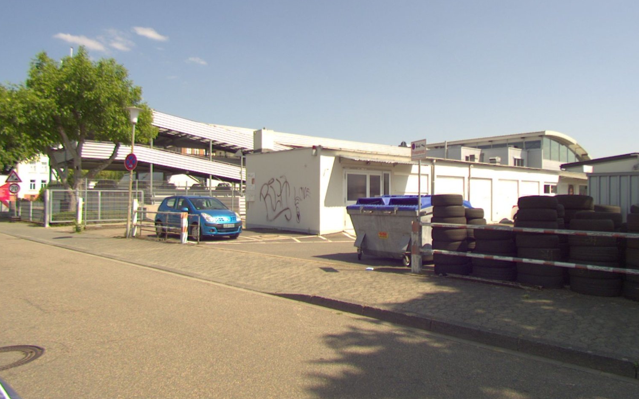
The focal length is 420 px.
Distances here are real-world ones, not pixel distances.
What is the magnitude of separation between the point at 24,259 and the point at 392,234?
356 inches

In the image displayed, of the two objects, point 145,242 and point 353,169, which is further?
point 353,169

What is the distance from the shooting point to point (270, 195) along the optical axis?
61.5 feet

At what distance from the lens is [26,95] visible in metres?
24.0

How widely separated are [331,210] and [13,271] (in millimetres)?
9812

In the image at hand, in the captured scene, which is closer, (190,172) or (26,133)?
(26,133)

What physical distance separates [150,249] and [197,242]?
5.18 feet

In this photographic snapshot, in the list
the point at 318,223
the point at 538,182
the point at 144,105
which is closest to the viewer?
the point at 318,223

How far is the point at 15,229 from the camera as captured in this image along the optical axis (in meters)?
22.5

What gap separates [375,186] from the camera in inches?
695

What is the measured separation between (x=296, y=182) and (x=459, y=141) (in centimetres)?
5461

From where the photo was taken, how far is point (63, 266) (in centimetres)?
989

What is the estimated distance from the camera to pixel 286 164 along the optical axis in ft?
57.9

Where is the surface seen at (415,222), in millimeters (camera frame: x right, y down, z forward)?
(1887, 437, 8231)

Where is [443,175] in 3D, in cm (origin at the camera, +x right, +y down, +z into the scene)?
(605, -111, 2039)

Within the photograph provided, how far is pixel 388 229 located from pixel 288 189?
9143mm

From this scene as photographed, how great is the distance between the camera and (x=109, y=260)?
11100 mm

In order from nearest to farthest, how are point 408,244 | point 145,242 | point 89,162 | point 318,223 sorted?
point 408,244 < point 145,242 < point 318,223 < point 89,162

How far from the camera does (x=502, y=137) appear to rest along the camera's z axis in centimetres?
6006

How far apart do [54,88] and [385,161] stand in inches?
785

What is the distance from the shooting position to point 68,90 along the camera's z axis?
24093mm

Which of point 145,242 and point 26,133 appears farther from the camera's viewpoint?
point 26,133

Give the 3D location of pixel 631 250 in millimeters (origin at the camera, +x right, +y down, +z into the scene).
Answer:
(4240, 671, 5555)
